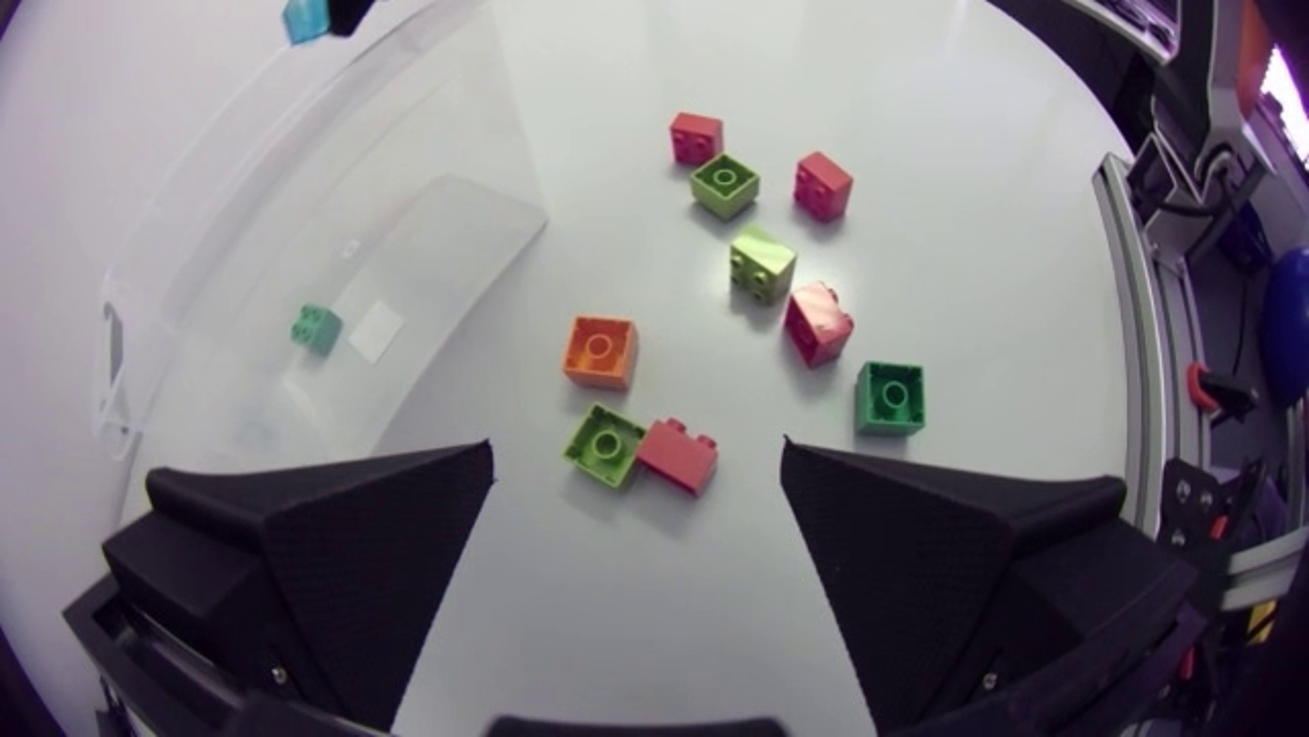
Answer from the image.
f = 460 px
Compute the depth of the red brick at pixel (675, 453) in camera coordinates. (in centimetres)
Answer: 19.4 cm
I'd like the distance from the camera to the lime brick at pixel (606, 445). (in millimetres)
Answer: 221 mm
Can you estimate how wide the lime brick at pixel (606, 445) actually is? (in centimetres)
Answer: 3.2 cm
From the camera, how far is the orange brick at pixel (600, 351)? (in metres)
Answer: 0.242 m
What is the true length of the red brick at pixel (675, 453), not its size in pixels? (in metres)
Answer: 0.033 m
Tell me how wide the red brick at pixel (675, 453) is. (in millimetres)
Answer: 21 mm
